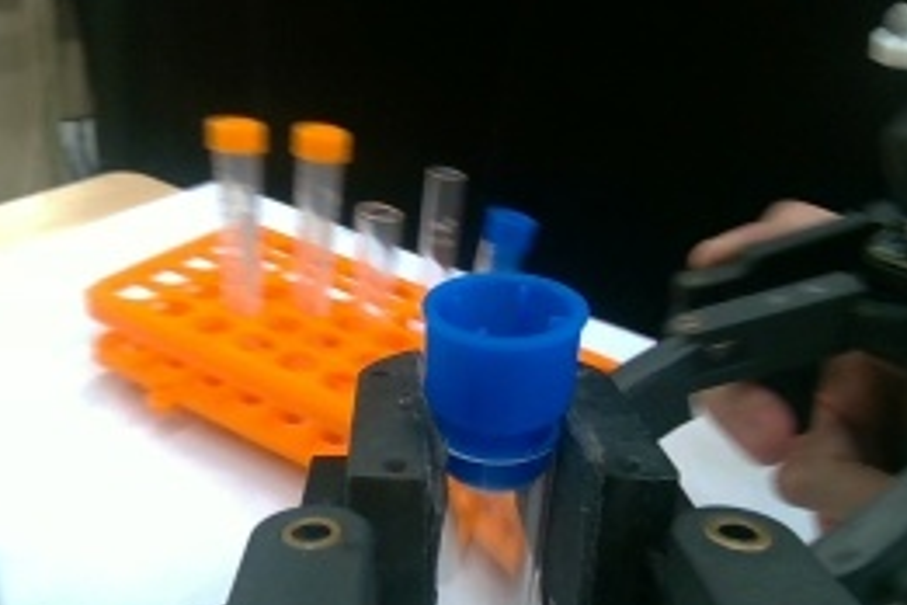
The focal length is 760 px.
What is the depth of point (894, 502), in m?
0.14
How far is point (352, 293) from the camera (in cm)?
38.4
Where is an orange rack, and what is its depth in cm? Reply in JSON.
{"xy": [258, 370], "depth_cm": 31.2}
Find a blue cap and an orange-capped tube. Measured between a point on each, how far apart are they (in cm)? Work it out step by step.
Blue cap: at (516, 401), depth ≈ 8.8 cm
Orange-capped tube: at (321, 137), depth ≈ 31.4 cm
Offset across the image ≈ 12.1 cm
Depth offset = 31.4 − 8.8 = 22.6 cm
Straight-line distance = √(offset across the image² + depth offset²) = √(12.1² + 22.6²) = 25.6 cm
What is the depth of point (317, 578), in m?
0.07
